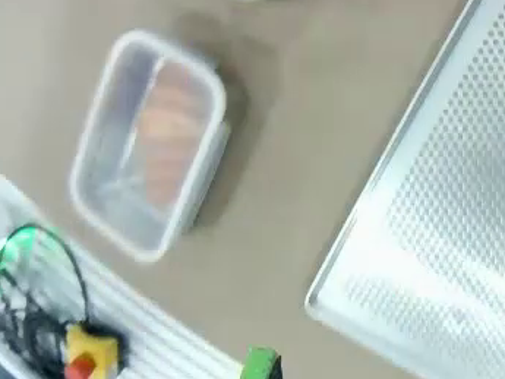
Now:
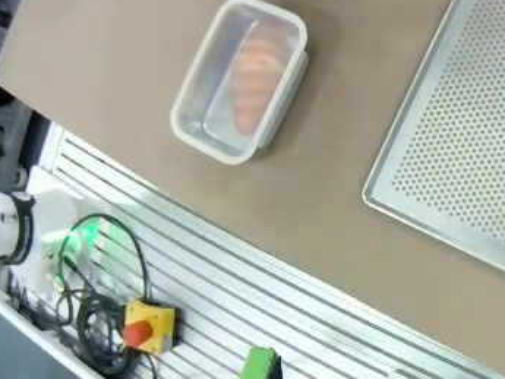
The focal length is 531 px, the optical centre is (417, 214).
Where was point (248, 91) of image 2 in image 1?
[158, 160]
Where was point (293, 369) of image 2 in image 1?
out of view
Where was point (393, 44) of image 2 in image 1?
[352, 100]
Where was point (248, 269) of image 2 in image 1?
hidden
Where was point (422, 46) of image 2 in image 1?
[393, 107]
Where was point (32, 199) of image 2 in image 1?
out of view
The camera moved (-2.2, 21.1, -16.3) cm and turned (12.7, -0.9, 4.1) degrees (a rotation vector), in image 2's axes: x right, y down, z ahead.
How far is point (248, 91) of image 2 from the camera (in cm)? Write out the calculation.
Same point in image 1: (158, 160)
Lens distortion: too large to triangulate
Depth by eye ≈ 61.2 cm
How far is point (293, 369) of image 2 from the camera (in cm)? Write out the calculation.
Same point in image 1: out of view, so can't triangulate
Depth by eye ≈ 79.0 cm
